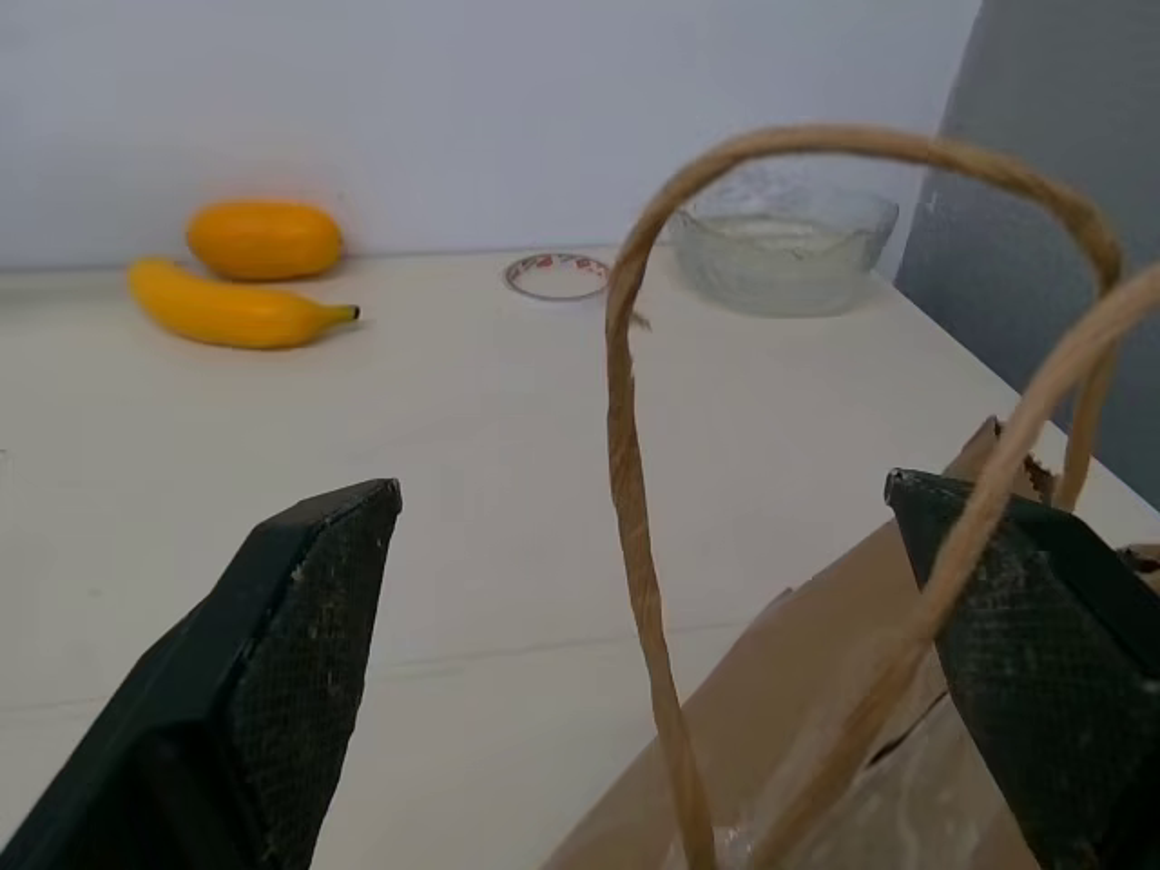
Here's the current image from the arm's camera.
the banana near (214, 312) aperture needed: 1.6 inches
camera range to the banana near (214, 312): 18.3 inches
